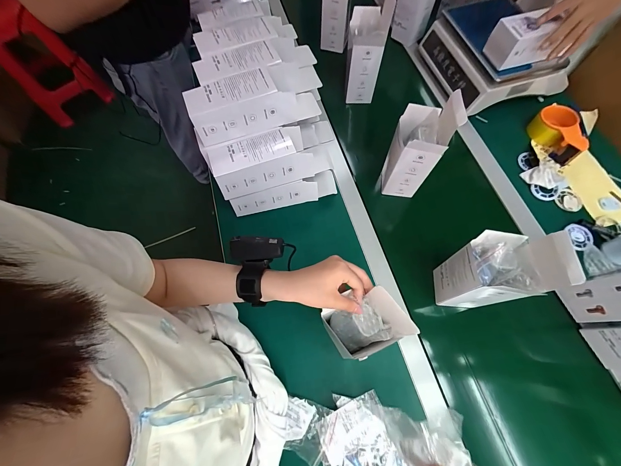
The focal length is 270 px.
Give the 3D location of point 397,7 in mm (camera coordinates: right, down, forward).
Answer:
(248, -637, 757)

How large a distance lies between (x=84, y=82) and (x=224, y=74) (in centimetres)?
164.8

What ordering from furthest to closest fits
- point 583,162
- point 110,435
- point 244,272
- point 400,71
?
1. point 400,71
2. point 583,162
3. point 244,272
4. point 110,435

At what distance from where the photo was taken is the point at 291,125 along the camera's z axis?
0.548 metres

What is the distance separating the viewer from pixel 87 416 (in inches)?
6.89

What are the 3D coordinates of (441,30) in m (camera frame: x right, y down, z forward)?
(0.346, -0.532, 0.703)

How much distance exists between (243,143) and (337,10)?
1.671 ft

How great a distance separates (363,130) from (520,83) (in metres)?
0.497

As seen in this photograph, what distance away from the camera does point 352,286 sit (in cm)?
34.9

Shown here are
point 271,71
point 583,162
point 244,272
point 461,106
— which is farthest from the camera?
point 583,162

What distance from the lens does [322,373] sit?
542 millimetres

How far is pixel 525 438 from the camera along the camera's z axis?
32.51 inches

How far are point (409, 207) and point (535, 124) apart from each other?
0.529m

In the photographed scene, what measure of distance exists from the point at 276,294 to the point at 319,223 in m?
0.305

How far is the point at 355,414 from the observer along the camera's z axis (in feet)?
1.515

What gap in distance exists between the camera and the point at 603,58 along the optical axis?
2.016 ft

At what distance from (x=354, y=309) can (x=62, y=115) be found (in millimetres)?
2130

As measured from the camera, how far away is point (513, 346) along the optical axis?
0.671 m

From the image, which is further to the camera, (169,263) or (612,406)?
(612,406)

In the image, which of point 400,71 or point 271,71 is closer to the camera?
point 271,71

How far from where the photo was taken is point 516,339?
658 mm

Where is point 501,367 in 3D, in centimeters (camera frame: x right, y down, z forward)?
(51.7, 36.4, 72.3)

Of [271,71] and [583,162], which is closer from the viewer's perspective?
[271,71]
